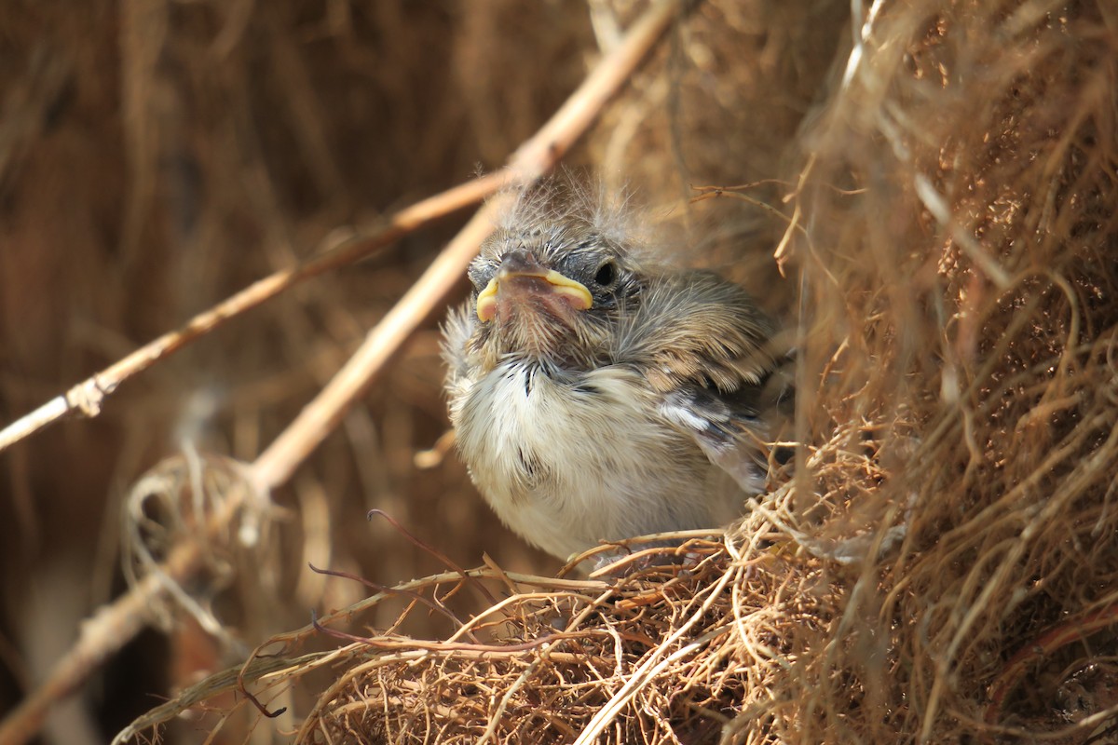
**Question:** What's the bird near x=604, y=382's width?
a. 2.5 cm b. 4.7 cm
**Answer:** b. 4.7 cm

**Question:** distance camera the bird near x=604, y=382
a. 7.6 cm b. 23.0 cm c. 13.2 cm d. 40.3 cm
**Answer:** b. 23.0 cm

